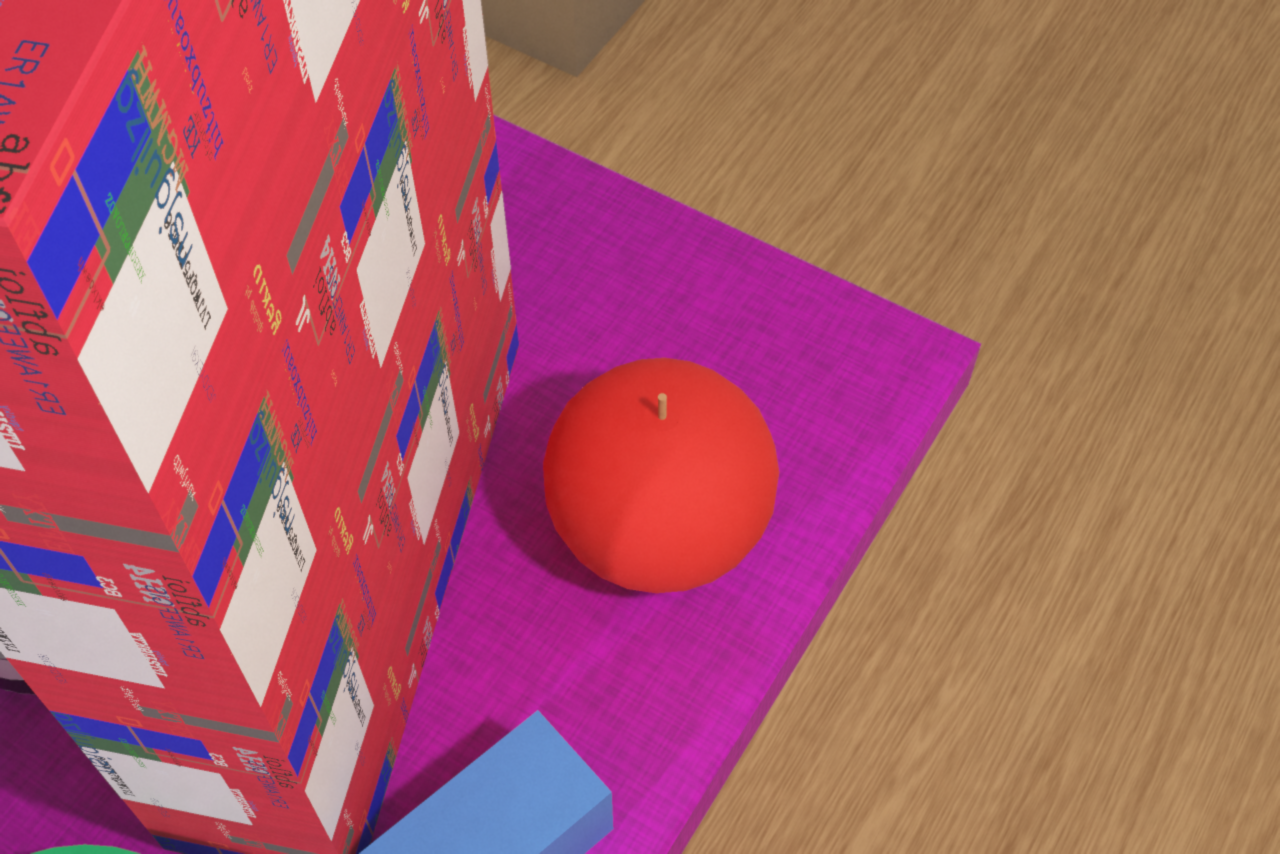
- farther item, point (589,64) vs point (281,817): Point (589,64).
- point (777,743) depth from viewpoint: 1407 millimeters.
- point (347,24) depth estimate: 320 millimeters.
- more remote of point (811,685) and point (404,247): Point (811,685).
- line length point (281,817) to point (347,24): 206 millimeters.
- depth reading for point (261,270): 295 millimeters.
- point (589,64) ↔ point (777,743) distance: 868 millimeters.
